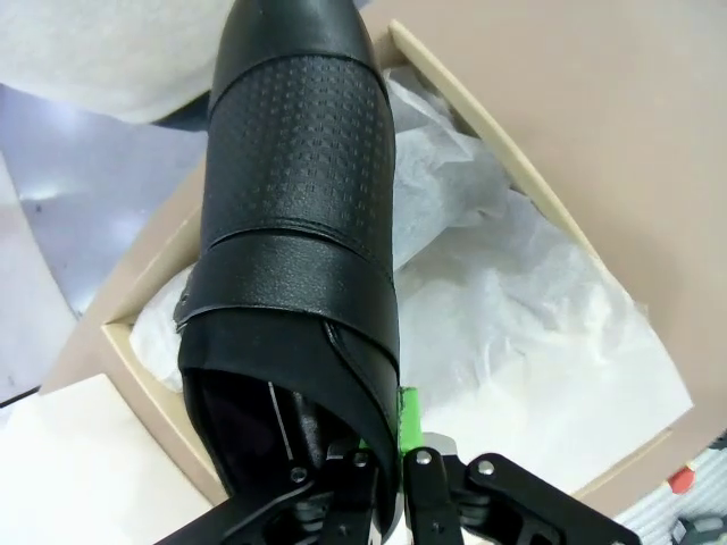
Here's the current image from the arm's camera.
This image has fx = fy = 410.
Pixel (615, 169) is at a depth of 31cm.
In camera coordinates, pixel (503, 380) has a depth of 24cm.
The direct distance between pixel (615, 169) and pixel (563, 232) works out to 15cm.
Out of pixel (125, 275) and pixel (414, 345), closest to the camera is pixel (414, 345).
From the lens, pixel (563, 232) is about 22cm away.
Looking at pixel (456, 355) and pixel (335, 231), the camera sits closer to pixel (335, 231).
